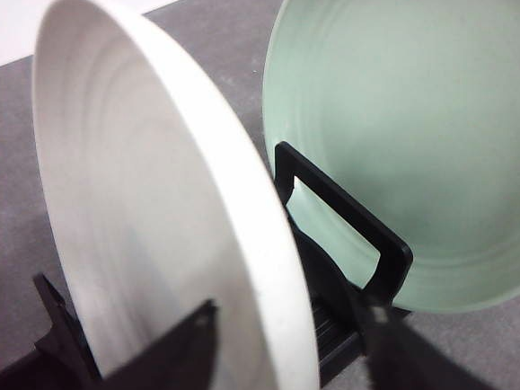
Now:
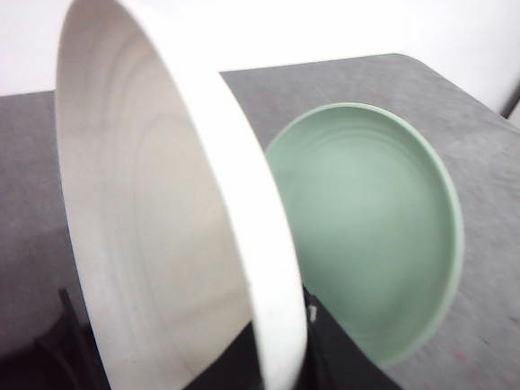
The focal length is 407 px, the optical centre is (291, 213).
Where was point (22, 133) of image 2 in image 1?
[3, 110]
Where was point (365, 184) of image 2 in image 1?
[426, 39]
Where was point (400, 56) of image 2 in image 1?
out of view
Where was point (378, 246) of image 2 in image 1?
[463, 127]
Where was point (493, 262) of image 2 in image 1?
out of view
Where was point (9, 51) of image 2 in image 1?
out of view
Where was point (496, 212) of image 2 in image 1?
out of view
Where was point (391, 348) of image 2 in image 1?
[513, 270]
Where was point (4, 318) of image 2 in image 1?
[8, 323]
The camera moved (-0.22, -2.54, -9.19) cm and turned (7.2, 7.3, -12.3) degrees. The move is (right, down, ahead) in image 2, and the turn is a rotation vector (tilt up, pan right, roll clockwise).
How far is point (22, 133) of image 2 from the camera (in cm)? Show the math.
Same point in image 1: (3, 110)
Lens distortion: small
Corrected for the turn = (3, 110) rotated by (-7.2, -7.3, 12.3) degrees = (-44, 87)
Shift in x = -44 − 22 = -66 px
Pixels from centre = -44 − 291 = -335 px
Depth = (focal length × move right − pixels from centre × move ahead) / shift = (407 × (-0.22) − (-335) × (-9.19)) / (-66) = (-89.54 − 3078.65) / (-66) = -3168.19 / (-66) = 48.0 cm
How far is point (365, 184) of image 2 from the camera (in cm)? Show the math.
Same point in image 1: (426, 39)
Lens distortion: small
Corrected for the turn = (426, 39) rotated by (-7.2, -7.3, 12.3) degrees = (393, 126)
Shift in y = 126 − 184 = -58 px
Pixels from centre = 126 − 213 = -87 px
Depth = (focal length × move down − pixels from centre × move ahead) / shift = (407 × (-2.54) − (-87) × (-9.19)) / (-58) = (-1033.78 − 799.53) / (-58) = -1833.31 / (-58) = 31.6 cm
